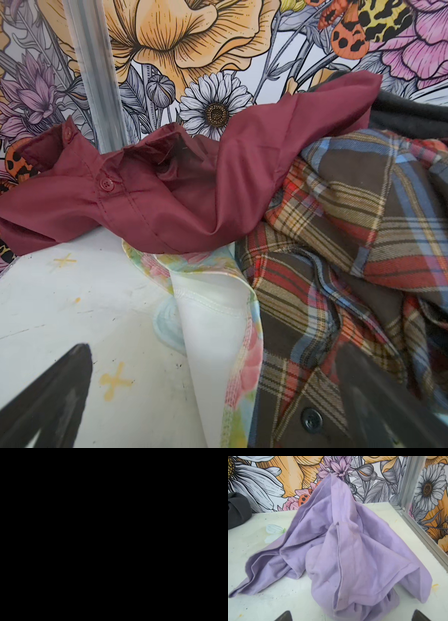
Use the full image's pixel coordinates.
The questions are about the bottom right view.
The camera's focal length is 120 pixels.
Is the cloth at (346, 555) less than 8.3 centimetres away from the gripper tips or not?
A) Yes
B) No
A

